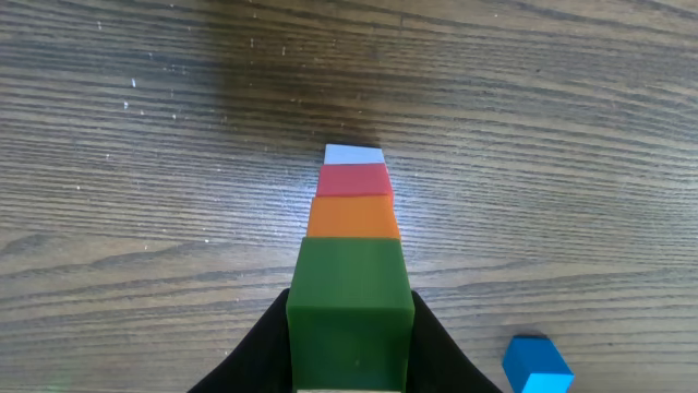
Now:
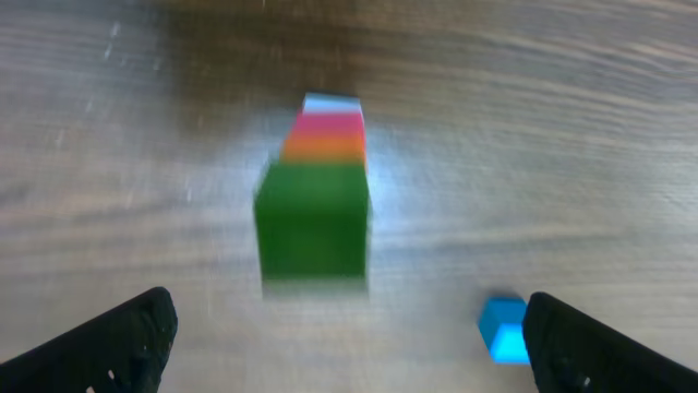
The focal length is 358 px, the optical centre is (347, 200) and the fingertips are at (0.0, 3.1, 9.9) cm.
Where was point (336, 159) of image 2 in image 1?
[369, 239]
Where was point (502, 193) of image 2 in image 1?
[527, 233]
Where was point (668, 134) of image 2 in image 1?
out of view
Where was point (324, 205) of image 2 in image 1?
[362, 303]
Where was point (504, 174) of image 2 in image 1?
[529, 213]
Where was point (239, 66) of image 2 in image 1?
[259, 112]
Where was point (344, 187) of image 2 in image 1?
[381, 275]
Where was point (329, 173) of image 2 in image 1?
[364, 255]
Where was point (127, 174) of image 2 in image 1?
[143, 219]
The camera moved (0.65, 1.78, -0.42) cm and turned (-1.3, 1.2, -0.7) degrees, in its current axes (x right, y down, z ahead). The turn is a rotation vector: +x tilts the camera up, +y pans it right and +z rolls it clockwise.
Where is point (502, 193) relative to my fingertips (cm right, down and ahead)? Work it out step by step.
Match in image 1: (527, 233)
Lens distortion: small
With the camera's turn undone = (527, 233) rotated by (1.3, -1.2, 0.7) degrees = (517, 227)
Parallax in y = 227 − 193 = 34 px
Pixels from centre = 227 − 200 = 27 px
Depth = (focal length × move down − pixels from centre × move ahead) ÷ parallax = (358 × 1.78 − 27 × (-0.42)) ÷ 34 = (637.24 − (-11.34)) ÷ 34 = 648.58 ÷ 34 = 19.1 cm
Right of the camera = (x − centre x) × depth ÷ focal length = (502 − 347) × 19.1 ÷ 358 = 8.3 cm
Down from the camera = (y − centre y) × depth ÷ focal length = (193 − 200) × 19.1 ÷ 358 = -0.4 cm
Offset = (right, down, depth) − fingertips = (8.3, -0.4, 19.1) − (0.0, 3.1, 9.9) = (8.3, -3.5, 9.2) cm
Would closing now pinch that exact spot? no
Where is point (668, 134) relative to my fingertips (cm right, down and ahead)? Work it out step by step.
Match in image 1: out of view, so can't triangulate
Depth by eye ≈ 18.1 cm
Right of the camera ≈ 16.4 cm
Down from the camera ≈ -3.3 cm
Offset = (right, down, depth) − fingertips = (16.4, -3.3, 18.1) − (0.0, 3.1, 9.9) = (16.4, -6.4, 8.2) cm
Would closing now pinch that exact spot? no
